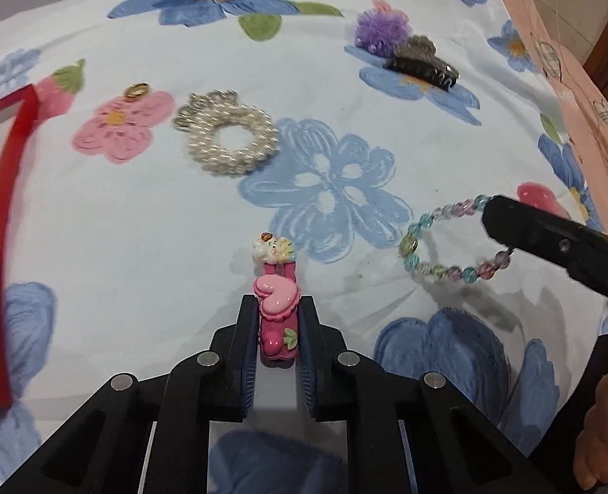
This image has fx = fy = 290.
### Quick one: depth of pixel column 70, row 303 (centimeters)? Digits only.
11.0

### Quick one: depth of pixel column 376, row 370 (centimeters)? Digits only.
7.7

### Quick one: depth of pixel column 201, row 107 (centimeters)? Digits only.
18.1

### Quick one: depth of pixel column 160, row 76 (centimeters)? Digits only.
19.0

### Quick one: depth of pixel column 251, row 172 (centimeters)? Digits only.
16.6

